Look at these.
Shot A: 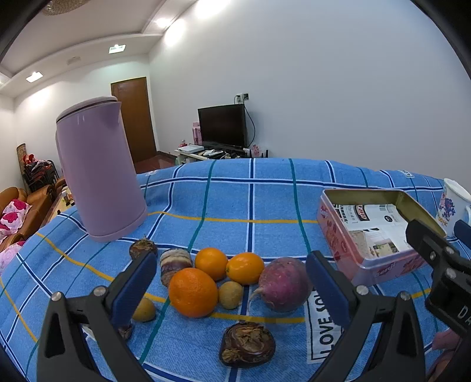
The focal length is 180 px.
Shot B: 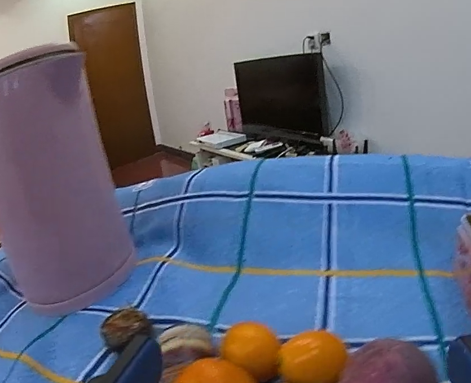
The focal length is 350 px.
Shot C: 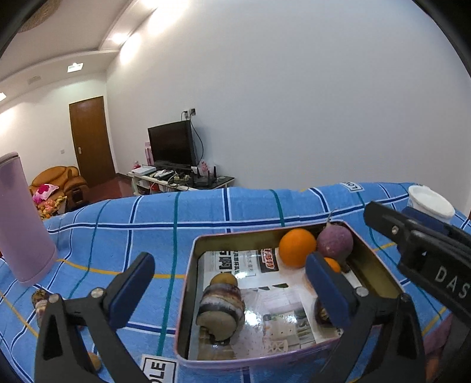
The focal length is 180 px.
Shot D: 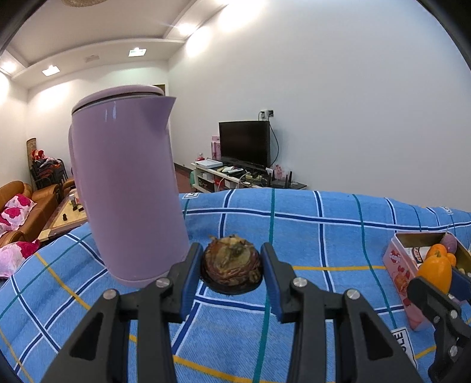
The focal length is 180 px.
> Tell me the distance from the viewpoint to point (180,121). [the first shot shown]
About 2785 mm
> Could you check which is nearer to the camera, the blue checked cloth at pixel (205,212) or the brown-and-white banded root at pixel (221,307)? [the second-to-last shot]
The brown-and-white banded root
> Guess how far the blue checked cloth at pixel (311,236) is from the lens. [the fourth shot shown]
About 250 mm
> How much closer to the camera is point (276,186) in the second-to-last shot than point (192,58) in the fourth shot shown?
1179 mm
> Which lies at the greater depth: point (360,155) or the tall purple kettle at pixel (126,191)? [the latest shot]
Point (360,155)
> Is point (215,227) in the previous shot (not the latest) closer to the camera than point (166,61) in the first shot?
Yes
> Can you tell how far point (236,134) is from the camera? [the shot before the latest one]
About 1446 mm
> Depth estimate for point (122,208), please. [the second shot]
About 426 mm
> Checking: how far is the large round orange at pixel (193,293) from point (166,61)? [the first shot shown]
About 3775 mm
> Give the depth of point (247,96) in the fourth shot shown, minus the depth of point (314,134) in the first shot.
607 mm
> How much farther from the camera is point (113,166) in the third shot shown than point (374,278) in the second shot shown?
3346 mm
